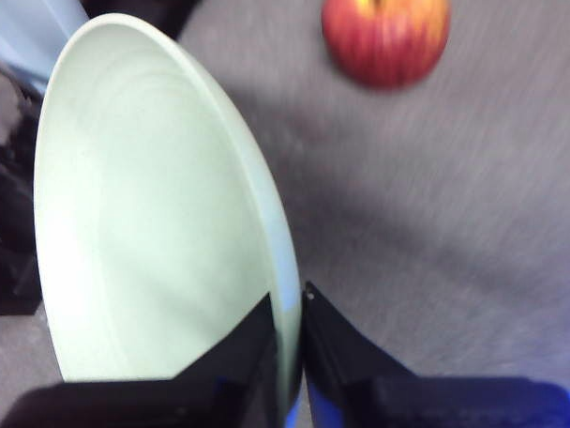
From the viewpoint of this photo, the surface at (88, 31) is 15.9 cm away.
The distance between the lens and the surface at (325, 221) is 27.8 cm.
The distance from the camera to the surface at (253, 206) is 10.0 cm.
From the camera's viewpoint, the farther of the surface at (53, 195) and the surface at (499, 417) is the surface at (53, 195).
A string stretched from the surface at (253, 206) to the surface at (325, 221) would measure 18.1 cm.
The range from the camera to the surface at (112, 206) is 21.0 cm.
From the viewpoint of this photo, the surface at (192, 343) is 17.6 cm away.
